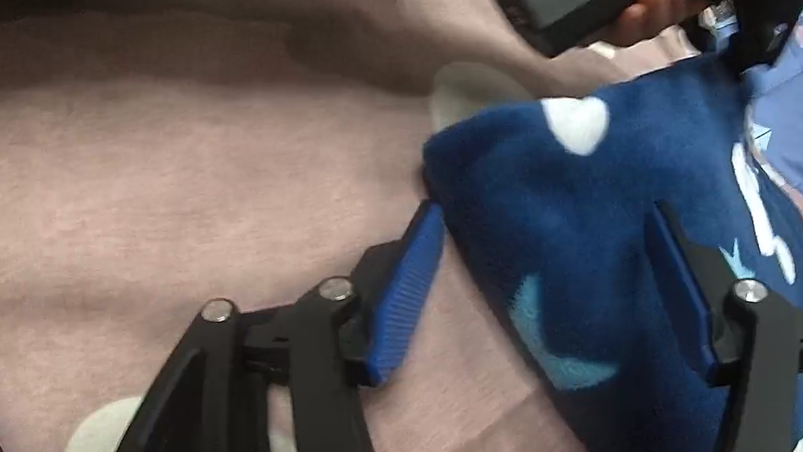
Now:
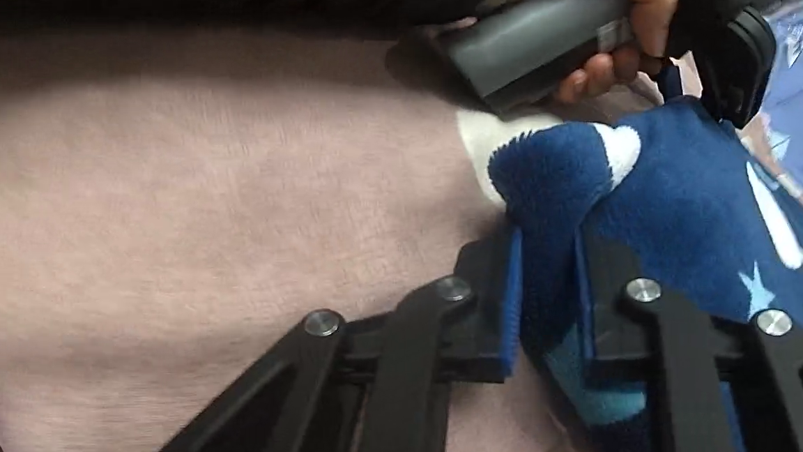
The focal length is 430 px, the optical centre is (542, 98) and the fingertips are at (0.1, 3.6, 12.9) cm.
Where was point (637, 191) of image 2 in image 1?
[619, 160]
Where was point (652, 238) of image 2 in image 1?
[635, 208]
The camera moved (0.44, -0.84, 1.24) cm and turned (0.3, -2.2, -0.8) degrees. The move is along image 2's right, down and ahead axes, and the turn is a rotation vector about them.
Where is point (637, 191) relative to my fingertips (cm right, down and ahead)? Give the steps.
Match in image 1: (619, 160)
Lens distortion: too large to triangulate
Estimated depth ~ 12.6 cm
Right of the camera = (x - centre x) * depth / focal length = (637 - 542) * 12.6 / 430 = 2.8 cm
Down from the camera = (y - centre y) * depth / focal length = (191 - 98) * 12.6 / 430 = 2.7 cm
Offset = (right, down, depth) - fingertips = (2.8, 2.7, 12.6) - (0.1, 3.6, 12.9) = (2.7, -0.9, -0.3) cm
Would closing now pinch that exact spot? maybe
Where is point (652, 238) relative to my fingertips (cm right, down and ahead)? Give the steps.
Match in image 1: (635, 208)
Lens distortion: too large to triangulate
Estimated depth ~ 12.0 cm
Right of the camera ~ 3.3 cm
Down from the camera ~ 4.2 cm
Offset = (right, down, depth) - fingertips = (3.3, 4.2, 12.0) - (0.1, 3.6, 12.9) = (3.2, 0.6, -0.9) cm
Would closing now pinch that exact spot? maybe
